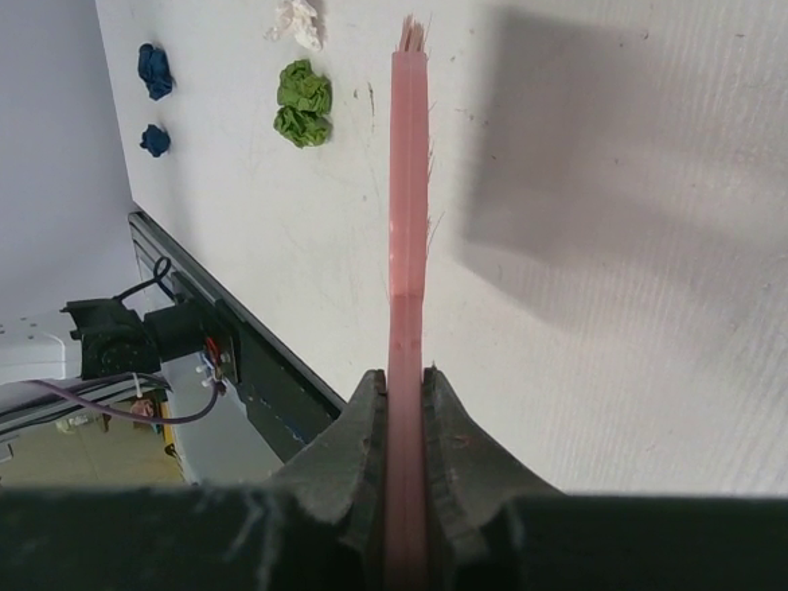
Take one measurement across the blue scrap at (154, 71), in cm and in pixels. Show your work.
True span ≈ 5.6 cm
Edge pixels: (147, 43), (161, 96)
Span in pixels = √((161 − 147)² + (96 − 43)²) = 55 px
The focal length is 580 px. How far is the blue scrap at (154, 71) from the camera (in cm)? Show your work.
Distance = focal length × true span / span in pixels = 580 × 5.6 / 55 = 59.1 cm
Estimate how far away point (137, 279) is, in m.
0.959
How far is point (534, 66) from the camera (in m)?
0.234
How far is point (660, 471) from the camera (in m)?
0.239
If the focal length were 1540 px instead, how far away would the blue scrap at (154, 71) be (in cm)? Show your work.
Distance = focal length × true span / span in pixels = 1540 × 5.6 / 55 = 156.8 cm
